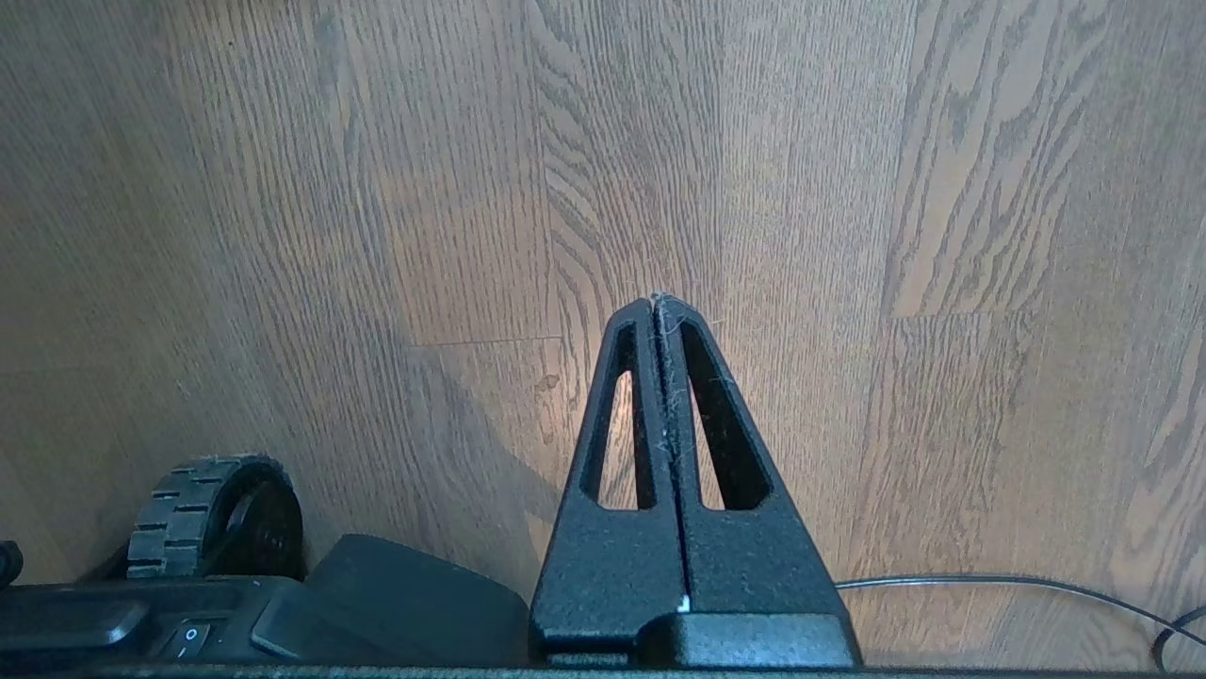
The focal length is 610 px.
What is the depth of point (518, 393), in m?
0.500
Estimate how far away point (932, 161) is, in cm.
41.8
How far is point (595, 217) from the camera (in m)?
0.440
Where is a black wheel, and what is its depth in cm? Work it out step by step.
Location: (220, 517)
Edges: (139, 516), (301, 517)
Apparent size = √((301 - 139)² + (517 - 516)²) = 162 px
True size ≈ 12.0 cm
Depth = focal length · true size / apparent size = 610 · 12.0 / 162 = 45.2 cm
